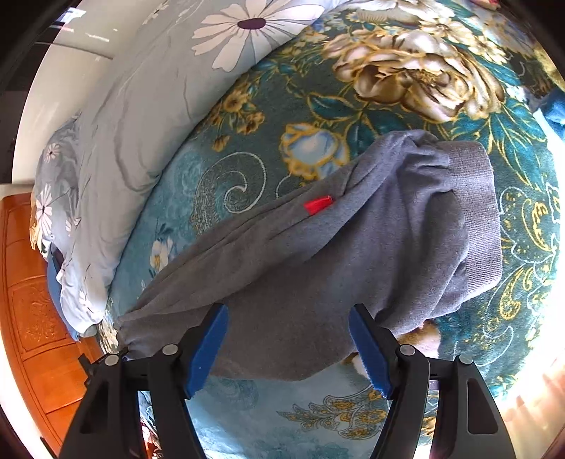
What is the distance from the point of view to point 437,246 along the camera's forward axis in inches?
5.79

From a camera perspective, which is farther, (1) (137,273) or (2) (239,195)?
(1) (137,273)

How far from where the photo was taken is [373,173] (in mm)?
165

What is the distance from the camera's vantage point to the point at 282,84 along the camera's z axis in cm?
23.2

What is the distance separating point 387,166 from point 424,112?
9.8 centimetres

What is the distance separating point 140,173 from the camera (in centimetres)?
31.4

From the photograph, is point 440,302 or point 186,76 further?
point 186,76

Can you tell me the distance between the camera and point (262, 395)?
281 mm

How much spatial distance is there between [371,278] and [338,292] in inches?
1.36

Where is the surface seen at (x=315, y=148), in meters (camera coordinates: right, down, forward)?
(0.033, -0.105, 0.224)

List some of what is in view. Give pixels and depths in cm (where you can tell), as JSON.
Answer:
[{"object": "grey garment", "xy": [317, 268]}, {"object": "floral blanket", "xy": [388, 105], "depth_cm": 18.3}]

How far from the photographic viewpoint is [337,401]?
0.230m

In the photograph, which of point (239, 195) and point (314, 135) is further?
point (239, 195)

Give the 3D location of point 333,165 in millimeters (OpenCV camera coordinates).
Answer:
(50, -83, 217)

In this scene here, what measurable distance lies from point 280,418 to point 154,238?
40.3cm

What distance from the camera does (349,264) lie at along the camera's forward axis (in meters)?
0.192

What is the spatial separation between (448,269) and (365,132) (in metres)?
0.159

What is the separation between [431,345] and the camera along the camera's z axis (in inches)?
7.00
